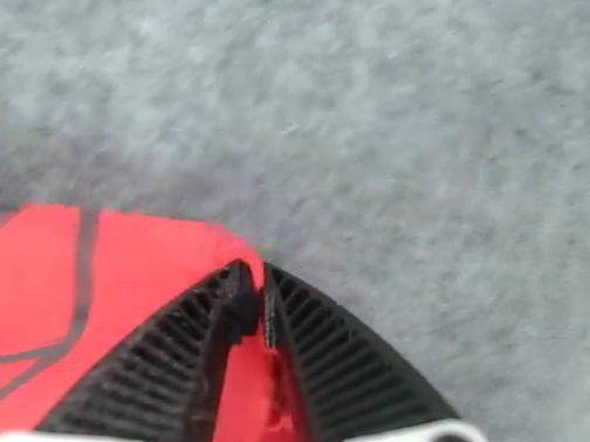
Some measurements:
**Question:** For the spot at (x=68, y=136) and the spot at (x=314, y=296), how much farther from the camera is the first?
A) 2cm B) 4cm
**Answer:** B

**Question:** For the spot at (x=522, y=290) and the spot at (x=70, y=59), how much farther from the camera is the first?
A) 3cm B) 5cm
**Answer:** A

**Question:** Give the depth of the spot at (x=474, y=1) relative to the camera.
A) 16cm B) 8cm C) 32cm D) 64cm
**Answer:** A

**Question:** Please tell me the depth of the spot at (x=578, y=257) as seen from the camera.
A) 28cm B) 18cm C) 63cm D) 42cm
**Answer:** B

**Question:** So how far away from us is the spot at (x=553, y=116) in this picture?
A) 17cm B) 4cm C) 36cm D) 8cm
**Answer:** A

